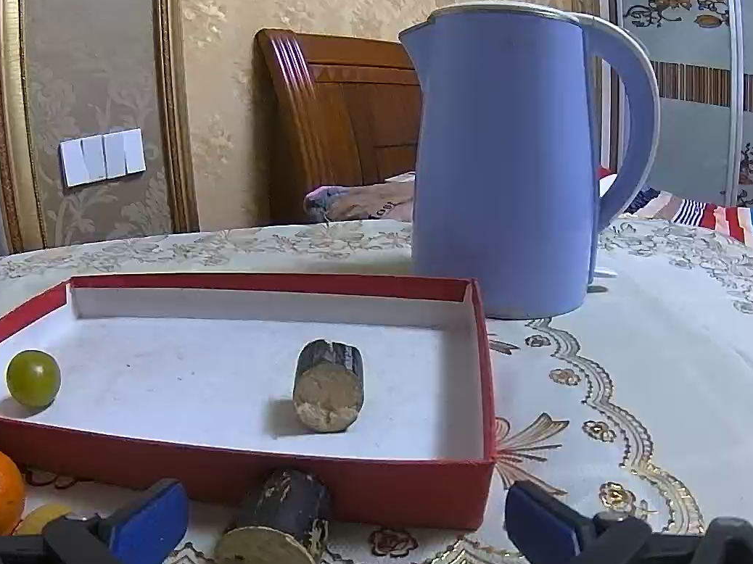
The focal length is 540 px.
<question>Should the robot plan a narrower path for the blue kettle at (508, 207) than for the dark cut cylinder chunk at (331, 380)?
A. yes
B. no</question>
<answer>B. no</answer>
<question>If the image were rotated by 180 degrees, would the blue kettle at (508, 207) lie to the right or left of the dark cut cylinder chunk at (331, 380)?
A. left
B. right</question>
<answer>A. left</answer>
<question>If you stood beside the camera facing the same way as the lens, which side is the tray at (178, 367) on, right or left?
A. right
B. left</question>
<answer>B. left</answer>
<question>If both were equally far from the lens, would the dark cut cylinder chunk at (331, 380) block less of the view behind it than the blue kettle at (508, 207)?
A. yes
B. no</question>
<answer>A. yes</answer>
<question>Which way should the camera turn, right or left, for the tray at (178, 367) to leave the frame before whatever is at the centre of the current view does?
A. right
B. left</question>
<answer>A. right</answer>
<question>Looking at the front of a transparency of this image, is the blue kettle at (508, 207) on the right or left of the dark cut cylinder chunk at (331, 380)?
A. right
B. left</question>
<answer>A. right</answer>
